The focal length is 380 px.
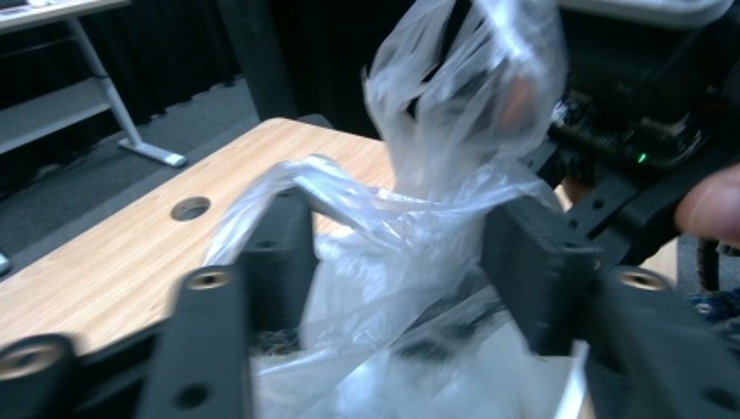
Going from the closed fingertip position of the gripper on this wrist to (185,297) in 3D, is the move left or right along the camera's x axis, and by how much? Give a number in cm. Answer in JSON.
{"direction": "left", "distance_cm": 4.3}

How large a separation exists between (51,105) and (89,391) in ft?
7.082

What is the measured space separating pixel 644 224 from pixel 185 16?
2.695 meters

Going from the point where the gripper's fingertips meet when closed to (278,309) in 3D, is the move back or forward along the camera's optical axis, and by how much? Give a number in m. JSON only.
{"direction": "back", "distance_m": 0.031}

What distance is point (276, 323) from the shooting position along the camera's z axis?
0.084 metres

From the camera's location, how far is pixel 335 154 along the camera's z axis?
22.17 inches

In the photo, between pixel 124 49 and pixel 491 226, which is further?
pixel 124 49

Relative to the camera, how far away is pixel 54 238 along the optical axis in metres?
1.477

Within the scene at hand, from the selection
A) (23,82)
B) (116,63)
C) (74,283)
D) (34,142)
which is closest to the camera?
(74,283)

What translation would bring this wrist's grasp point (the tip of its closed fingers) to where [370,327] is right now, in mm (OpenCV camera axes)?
(-9, 28, 1)

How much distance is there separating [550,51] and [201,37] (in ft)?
8.953

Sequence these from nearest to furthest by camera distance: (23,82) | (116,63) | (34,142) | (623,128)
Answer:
1. (623,128)
2. (23,82)
3. (34,142)
4. (116,63)

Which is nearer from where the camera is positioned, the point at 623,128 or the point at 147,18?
the point at 623,128

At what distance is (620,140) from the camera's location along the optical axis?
4.76 inches

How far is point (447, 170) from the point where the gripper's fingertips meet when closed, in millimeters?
24

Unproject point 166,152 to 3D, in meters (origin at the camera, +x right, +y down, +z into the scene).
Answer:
(-1.019, -0.286, 1.888)

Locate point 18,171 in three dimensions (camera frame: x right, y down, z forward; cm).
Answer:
(-166.1, -17.9, 177.4)

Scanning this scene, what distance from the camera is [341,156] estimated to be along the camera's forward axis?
0.559 metres

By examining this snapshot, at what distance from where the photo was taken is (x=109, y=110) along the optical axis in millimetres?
2039

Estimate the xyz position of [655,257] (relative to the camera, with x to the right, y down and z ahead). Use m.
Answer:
(0.281, 0.047, 0.370)

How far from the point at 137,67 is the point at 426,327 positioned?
2512mm

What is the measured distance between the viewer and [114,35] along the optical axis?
194.6 centimetres

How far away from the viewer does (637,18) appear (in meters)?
0.096

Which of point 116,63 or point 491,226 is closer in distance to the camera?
point 491,226

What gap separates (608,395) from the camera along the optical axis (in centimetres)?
6.1

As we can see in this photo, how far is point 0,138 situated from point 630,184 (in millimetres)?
2164

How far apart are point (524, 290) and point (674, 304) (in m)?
0.026
